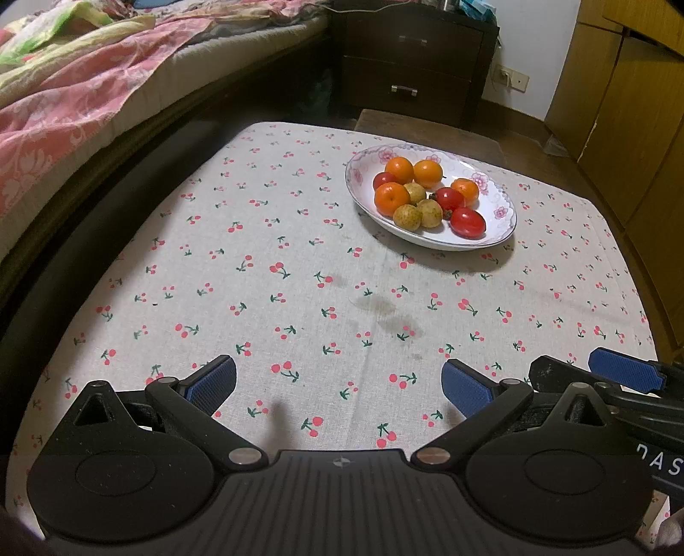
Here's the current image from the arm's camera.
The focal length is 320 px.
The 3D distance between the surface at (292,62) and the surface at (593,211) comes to 0.72 m.
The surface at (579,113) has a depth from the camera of 0.86 m.
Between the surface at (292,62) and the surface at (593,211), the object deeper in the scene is the surface at (292,62).
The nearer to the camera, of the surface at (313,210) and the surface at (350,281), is the surface at (350,281).
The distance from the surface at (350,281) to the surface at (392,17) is 1.02 m.
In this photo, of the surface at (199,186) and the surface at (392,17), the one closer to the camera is the surface at (199,186).
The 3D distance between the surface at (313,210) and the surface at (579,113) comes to 1.29 m.
